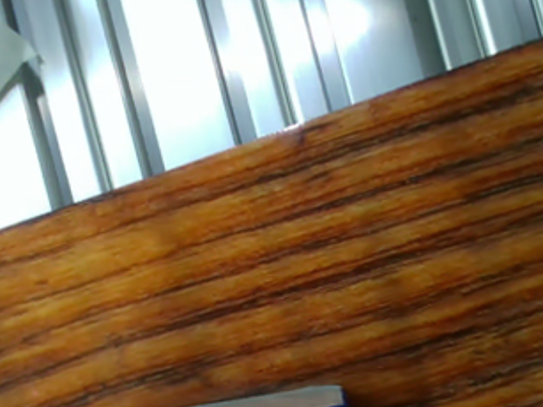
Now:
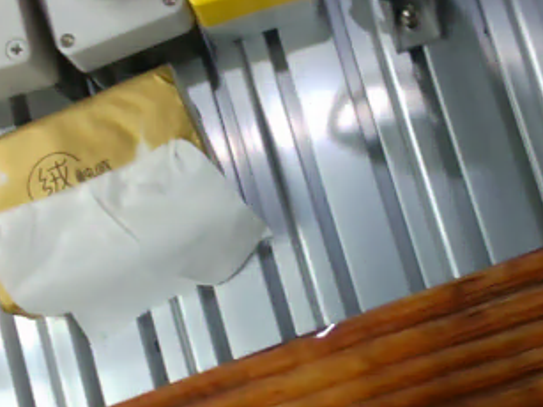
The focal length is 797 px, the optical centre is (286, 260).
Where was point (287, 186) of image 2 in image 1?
out of view
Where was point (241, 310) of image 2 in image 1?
out of view
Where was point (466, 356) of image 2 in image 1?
[305, 233]
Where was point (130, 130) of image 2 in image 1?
out of view
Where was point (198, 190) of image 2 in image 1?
out of view
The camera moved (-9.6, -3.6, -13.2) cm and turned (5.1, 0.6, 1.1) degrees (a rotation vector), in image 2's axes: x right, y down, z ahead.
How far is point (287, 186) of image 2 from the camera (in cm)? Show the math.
Match in image 1: out of view, so can't triangulate
Depth ≈ 46.5 cm
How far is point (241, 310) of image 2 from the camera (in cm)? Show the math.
Match in image 1: out of view, so can't triangulate
Depth ≈ 45.9 cm
